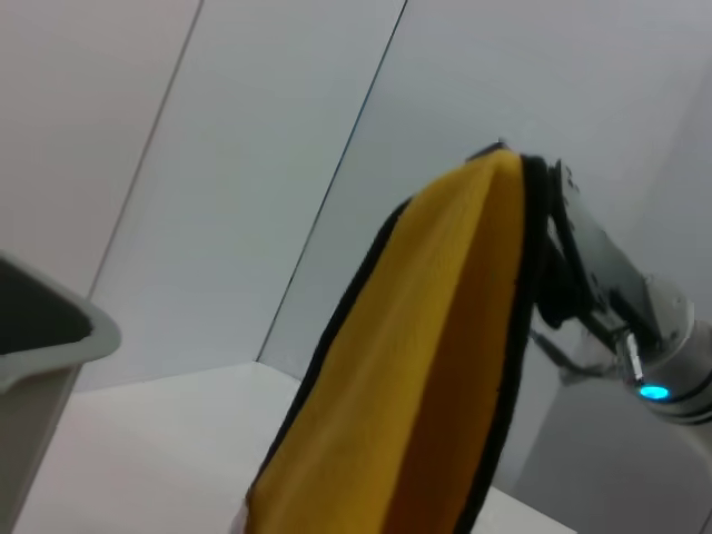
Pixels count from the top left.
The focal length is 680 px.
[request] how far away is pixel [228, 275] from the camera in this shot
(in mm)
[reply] Roughly 797 mm.
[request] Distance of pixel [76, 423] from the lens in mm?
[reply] Roughly 601 mm.
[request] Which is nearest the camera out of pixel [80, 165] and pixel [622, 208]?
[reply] Pixel [80, 165].
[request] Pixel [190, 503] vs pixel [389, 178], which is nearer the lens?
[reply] Pixel [190, 503].
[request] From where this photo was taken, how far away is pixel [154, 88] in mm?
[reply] Roughly 566 mm.
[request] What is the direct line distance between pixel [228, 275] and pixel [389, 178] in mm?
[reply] Roughly 265 mm.
